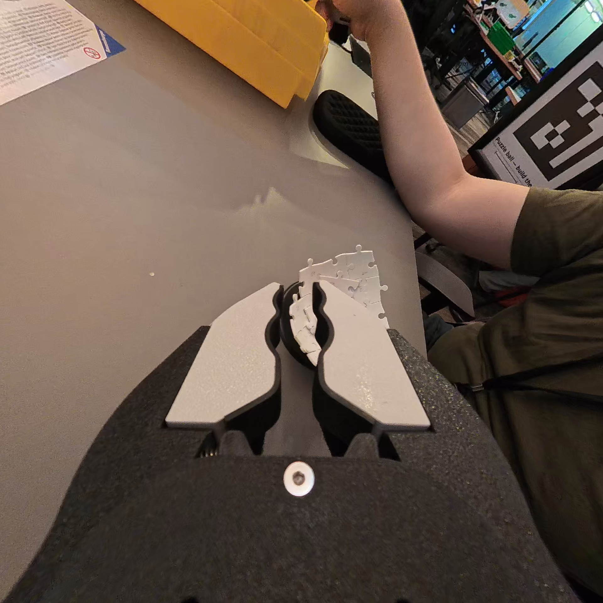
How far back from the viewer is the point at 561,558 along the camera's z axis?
0.274m

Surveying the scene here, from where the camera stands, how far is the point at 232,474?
0.163 ft

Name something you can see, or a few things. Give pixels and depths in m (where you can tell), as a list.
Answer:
- grey table [130,228]: 0.188 m
- puzzle ball [355,277]: 0.210 m
- printed sheet [39,42]: 0.209 m
- marker sign [554,130]: 0.562 m
- yellow bin [254,49]: 0.298 m
- black ring [286,326]

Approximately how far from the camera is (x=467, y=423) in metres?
0.064

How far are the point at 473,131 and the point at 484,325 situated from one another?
16.640ft

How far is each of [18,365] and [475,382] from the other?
46.8cm

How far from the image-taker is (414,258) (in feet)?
1.201

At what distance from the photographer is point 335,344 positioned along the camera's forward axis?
0.286ft

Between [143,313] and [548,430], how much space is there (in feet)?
1.385

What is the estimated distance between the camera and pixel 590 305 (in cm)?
30.3

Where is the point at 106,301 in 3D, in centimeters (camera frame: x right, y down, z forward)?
(-12.5, 0.0, 16.2)

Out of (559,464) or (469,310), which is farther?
(469,310)

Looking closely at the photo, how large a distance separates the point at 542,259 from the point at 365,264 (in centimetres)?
32.4

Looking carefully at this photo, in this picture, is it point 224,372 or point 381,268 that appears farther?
point 381,268

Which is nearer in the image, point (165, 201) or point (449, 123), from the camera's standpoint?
point (165, 201)

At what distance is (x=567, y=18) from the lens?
13.369 ft

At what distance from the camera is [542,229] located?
1.120ft

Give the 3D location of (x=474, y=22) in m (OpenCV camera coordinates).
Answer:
(2.062, -3.326, 3.012)
